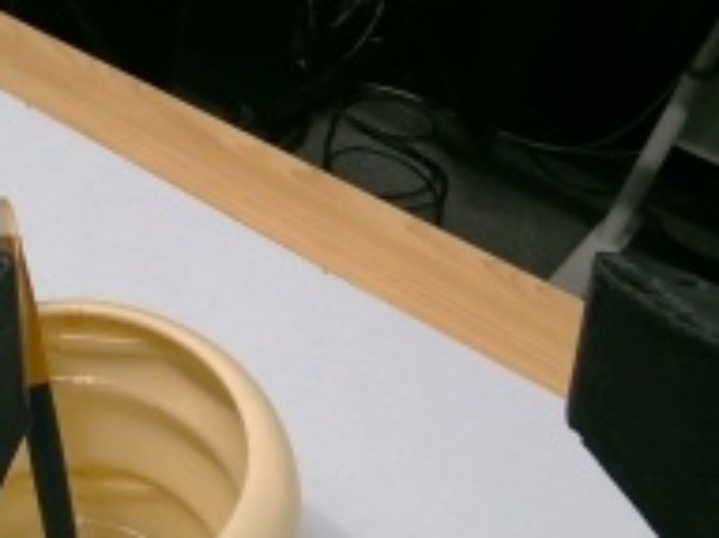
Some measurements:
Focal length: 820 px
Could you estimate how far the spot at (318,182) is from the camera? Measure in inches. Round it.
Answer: 19 inches
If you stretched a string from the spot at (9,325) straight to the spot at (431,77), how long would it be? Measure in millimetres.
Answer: 1957 millimetres
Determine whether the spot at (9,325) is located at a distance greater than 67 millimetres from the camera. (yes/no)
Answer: yes
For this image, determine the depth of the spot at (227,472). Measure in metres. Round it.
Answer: 0.21 metres
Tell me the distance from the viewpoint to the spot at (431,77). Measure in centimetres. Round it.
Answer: 198 centimetres
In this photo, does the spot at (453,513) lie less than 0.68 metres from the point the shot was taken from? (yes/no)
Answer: yes
